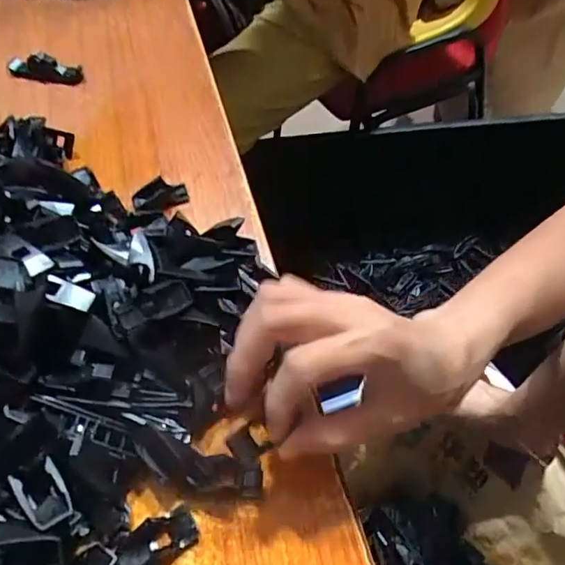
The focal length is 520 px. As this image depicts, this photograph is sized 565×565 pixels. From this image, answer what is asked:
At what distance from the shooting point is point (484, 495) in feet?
2.00

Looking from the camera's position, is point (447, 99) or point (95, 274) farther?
point (447, 99)

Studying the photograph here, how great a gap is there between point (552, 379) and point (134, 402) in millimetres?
295

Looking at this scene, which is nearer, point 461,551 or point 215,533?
point 215,533

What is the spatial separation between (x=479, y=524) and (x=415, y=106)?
2.408 feet

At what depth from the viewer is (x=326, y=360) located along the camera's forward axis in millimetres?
223

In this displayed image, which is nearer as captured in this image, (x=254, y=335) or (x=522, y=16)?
(x=254, y=335)

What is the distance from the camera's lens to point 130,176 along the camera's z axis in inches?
17.09

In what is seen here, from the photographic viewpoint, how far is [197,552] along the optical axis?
0.25 metres

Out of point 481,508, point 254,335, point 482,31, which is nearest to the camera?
point 254,335

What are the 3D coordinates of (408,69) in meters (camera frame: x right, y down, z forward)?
(0.221, -0.373, 0.911)

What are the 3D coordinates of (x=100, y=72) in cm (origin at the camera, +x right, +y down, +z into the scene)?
(-18.2, -21.0, 53.3)

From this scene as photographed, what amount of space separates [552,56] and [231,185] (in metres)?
1.20

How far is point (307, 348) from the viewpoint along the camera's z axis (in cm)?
22.9

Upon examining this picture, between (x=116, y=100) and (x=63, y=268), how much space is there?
0.28 meters

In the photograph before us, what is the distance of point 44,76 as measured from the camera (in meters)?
0.52

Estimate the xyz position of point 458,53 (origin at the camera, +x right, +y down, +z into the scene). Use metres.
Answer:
(0.326, -0.423, 0.959)

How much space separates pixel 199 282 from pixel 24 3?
0.50 metres

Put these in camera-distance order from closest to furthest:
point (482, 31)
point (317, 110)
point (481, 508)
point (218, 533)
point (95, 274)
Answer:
point (218, 533) < point (95, 274) < point (481, 508) < point (317, 110) < point (482, 31)

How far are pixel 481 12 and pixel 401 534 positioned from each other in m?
0.89

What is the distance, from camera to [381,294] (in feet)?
3.04

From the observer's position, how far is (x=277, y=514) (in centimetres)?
25.9

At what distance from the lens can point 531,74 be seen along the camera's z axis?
50.26 inches
